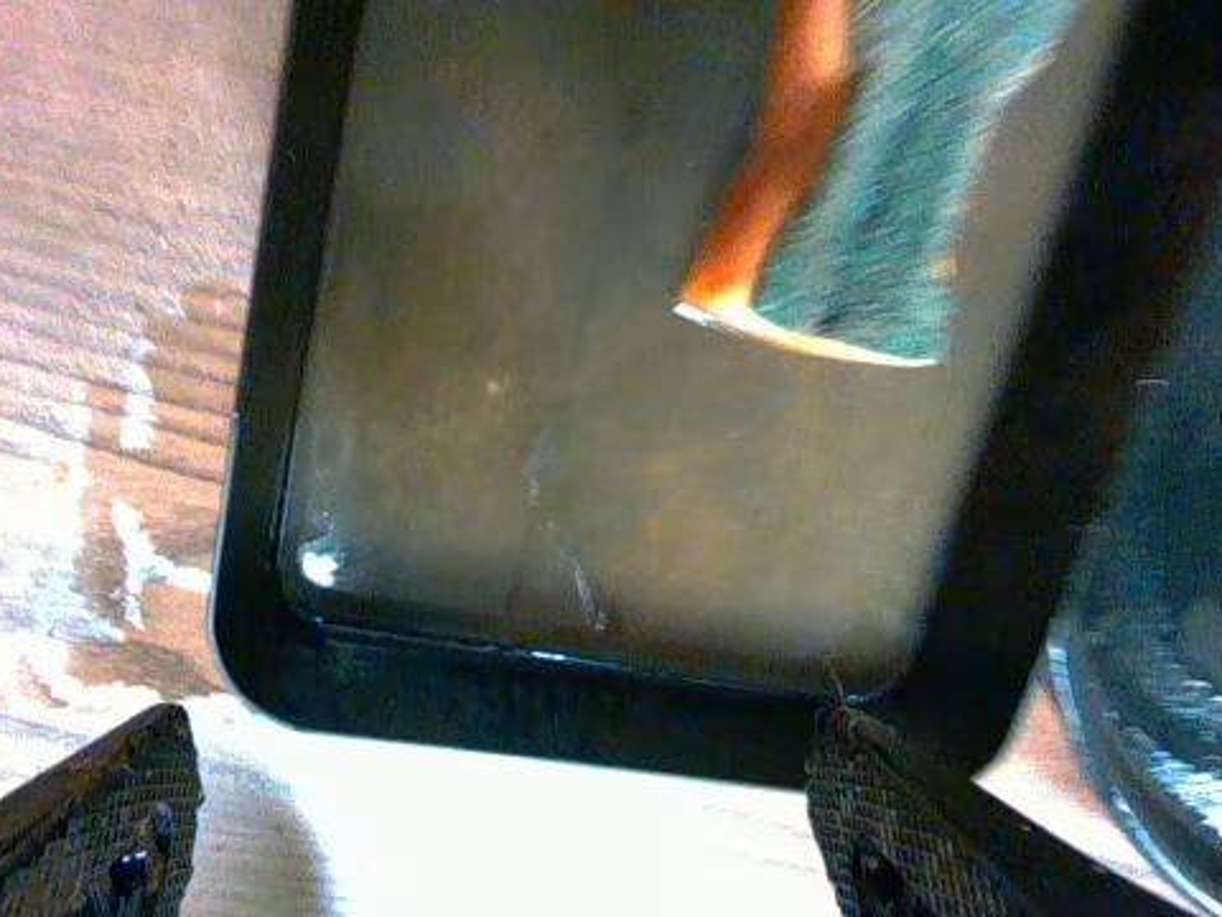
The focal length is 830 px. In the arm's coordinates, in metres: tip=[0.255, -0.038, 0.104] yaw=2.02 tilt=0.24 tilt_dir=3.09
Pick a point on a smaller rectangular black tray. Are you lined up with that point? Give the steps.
Smaller rectangular black tray: at (525, 689)
Spot straight below the gripper: (448, 487)
Error right in the picture ~ 0.018 m
Error up in the picture ~ -0.048 m
Picture right, in the arm's axes = (cos(yaw), sin(yaw)) = (cos(2.02), sin(2.02)) = (-0.434, 0.901)
Picture up, in the arm's axes = (-sin(yaw), cos(yaw)) = (-0.901, -0.434)
Move = error right * picture right + error up * picture up = 0.018 * (-0.434, 0.901) + (-0.048) * (-0.901, -0.434) = (0.035, 0.037) m
Goal = tip + move = (0.255, -0.038) + (0.035, 0.037) = (0.290, -0.001) m
Length of the move = sqrt(0.035**2 + 0.037**2) = 0.051 m
Lined up (within 0.02 m)? 0.051 >= 0.02, so no
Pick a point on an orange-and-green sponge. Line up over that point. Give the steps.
Orange-and-green sponge: at (856, 177)
Spot straight below the gripper: (448, 487)
Error right in the picture ~ 0.081 m
Error up in the picture ~ 0.072 m
Picture right, in the arm's axes = (cos(yaw), sin(yaw)) = (cos(2.02), sin(2.02)) = (-0.434, 0.901)
Picture up, in the arm's axes = (-sin(yaw), cos(yaw)) = (-0.901, -0.434)
Move = error right * picture right + error up * picture up = 0.081 * (-0.434, 0.901) + 0.072 * (-0.901, -0.434) = (-0.100, 0.042) m
Goal = tip + move = (0.255, -0.038) + (-0.100, 0.042) = (0.155, 0.004) m
Length of the move = sqrt((-0.100)**2 + 0.042**2) = 0.108 m
Lined up before the move (within 0.02 m)? 0.108 >= 0.02, so no
